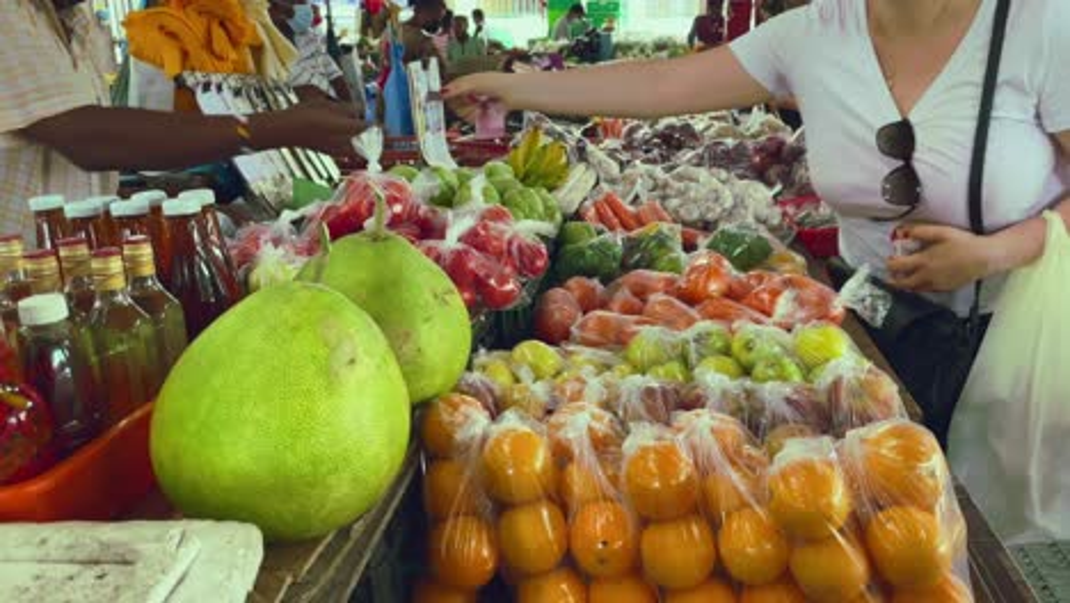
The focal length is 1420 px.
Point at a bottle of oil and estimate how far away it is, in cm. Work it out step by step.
Position in the image: (122, 341)
Endpoints: (106, 250), (133, 409)
Span in pixels = √((133 − 106)² + (409 − 250)²) = 161 px
True span ≈ 20.0 cm
Distance = focal length × true span / span in pixels = 1420 × 20.0 / 161 = 176.4 cm
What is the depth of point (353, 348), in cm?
162.0
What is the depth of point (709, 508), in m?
1.957
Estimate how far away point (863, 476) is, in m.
1.943
